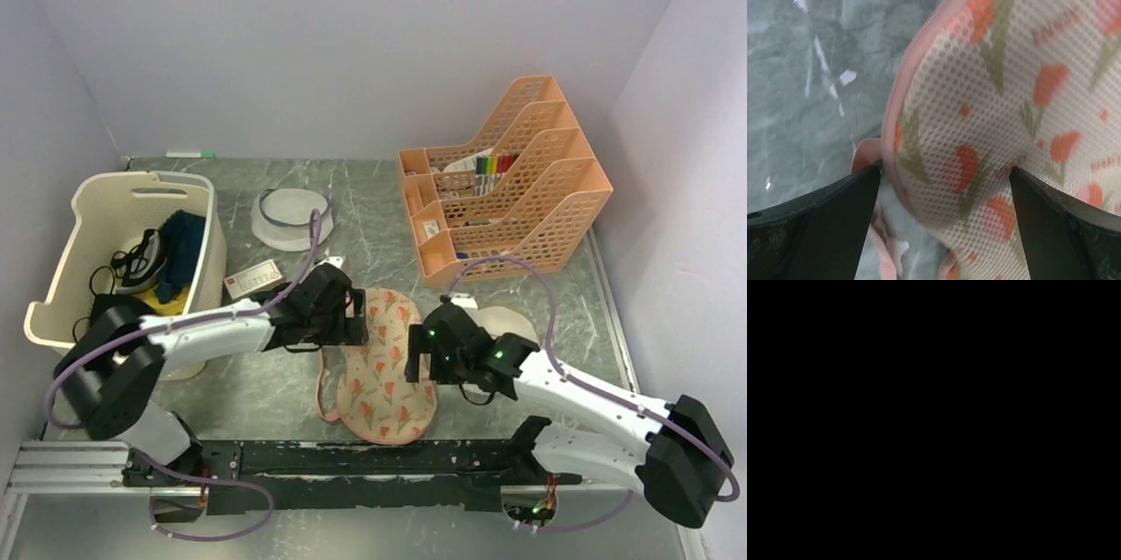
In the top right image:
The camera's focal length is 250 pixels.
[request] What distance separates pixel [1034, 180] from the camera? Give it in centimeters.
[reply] Looks like 11.3 cm.
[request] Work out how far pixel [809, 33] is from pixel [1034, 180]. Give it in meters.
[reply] 0.127 m
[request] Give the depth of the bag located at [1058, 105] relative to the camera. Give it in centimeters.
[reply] Maybe 12.0 cm.
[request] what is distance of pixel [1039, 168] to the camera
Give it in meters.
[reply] About 0.140 m.
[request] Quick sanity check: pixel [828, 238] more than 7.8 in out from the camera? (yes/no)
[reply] no
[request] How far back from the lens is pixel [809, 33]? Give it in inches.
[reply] It's about 4.9 in away.
